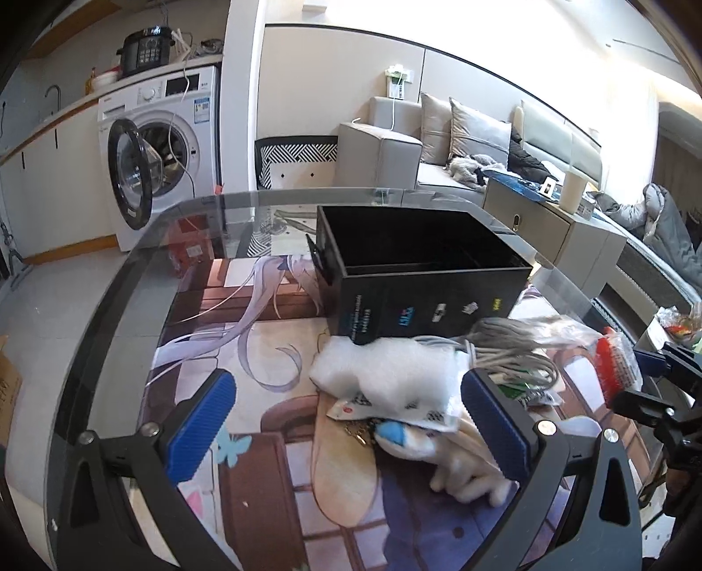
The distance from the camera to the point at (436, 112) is 127 centimeters.
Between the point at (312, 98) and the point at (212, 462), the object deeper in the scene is the point at (312, 98).
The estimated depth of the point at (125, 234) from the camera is 98 centimeters.
